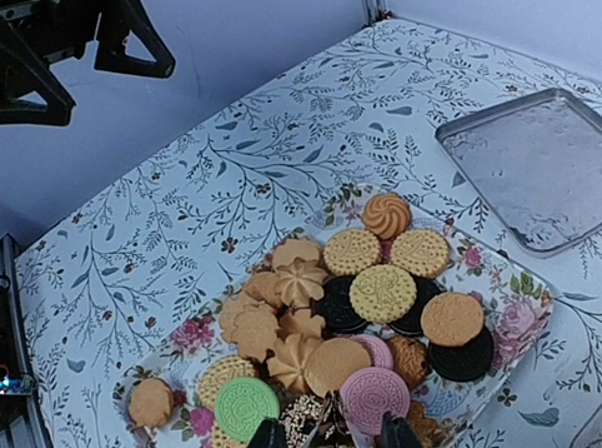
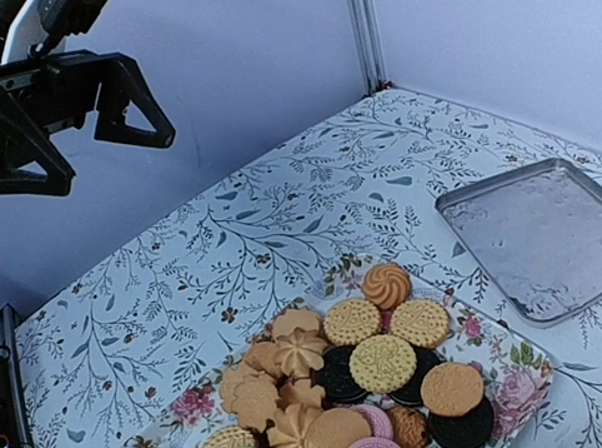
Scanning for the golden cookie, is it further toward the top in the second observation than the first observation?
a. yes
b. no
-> b. no
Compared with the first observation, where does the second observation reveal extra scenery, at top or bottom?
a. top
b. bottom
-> a. top
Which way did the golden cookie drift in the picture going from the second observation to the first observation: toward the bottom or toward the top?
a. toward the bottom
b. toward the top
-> b. toward the top
